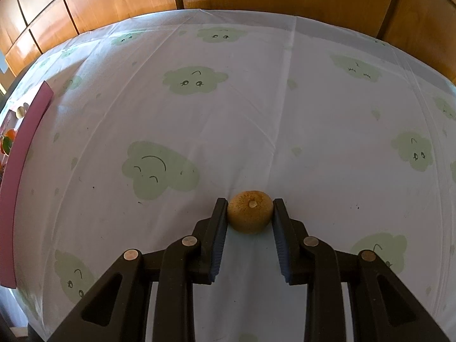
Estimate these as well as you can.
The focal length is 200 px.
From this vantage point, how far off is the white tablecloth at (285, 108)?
0.161 meters
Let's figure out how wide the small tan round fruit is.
0.026 meters
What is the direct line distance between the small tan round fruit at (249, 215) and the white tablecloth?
0.097 meters
